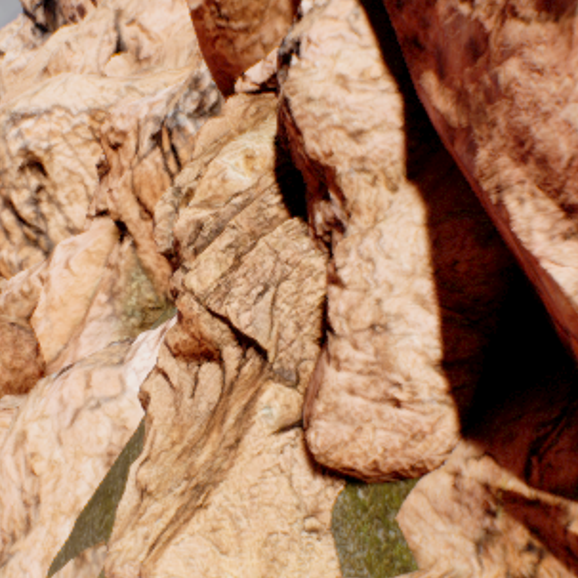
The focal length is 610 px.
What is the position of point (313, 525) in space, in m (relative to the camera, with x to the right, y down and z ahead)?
(0.21, 2.39, 6.25)

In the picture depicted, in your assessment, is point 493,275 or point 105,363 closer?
point 493,275

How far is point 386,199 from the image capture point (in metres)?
6.01

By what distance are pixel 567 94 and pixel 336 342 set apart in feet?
9.21

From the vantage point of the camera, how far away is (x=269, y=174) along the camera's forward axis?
7.68m

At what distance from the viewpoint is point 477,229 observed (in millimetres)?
5254

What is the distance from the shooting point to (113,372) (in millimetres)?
12306

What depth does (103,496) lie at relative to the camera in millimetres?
10339

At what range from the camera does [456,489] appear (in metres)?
5.29

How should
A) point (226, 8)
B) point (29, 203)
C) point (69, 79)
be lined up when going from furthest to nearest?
point (69, 79), point (29, 203), point (226, 8)

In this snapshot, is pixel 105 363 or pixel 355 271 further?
pixel 105 363

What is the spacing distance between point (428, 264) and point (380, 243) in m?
0.46

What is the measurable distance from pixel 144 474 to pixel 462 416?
475 centimetres

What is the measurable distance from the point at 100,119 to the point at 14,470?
35770 mm

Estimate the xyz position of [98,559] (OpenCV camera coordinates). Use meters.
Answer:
(-2.97, 4.21, 9.00)

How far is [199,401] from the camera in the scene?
8142 millimetres

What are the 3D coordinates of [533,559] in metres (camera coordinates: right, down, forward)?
(1.68, 1.94, 4.70)

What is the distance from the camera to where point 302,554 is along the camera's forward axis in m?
6.19

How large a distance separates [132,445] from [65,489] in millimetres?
2030

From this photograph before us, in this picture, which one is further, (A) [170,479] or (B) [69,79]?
(B) [69,79]

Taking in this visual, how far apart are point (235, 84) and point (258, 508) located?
619cm

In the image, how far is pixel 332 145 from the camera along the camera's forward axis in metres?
6.16

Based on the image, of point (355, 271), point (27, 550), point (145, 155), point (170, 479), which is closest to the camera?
point (355, 271)
